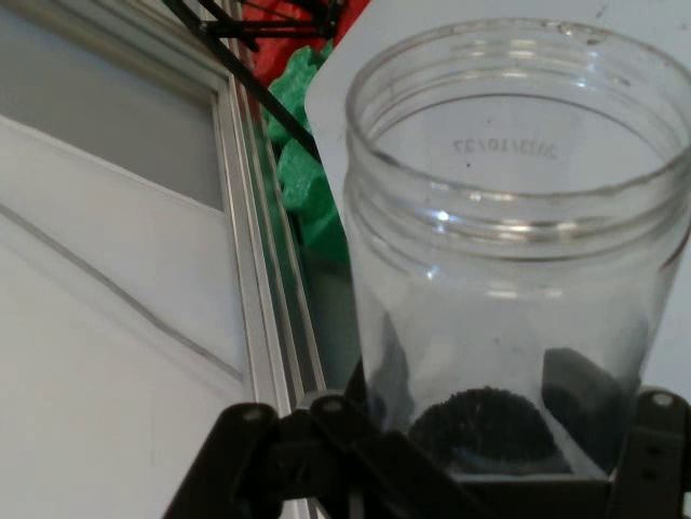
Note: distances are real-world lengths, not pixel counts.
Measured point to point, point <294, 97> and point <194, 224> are 8.6 inches apart.
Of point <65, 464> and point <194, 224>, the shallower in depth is point <65, 464>.
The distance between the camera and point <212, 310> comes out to 27.3 inches.
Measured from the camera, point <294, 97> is 33.8 inches away.
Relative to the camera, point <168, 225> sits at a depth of 29.4 inches.
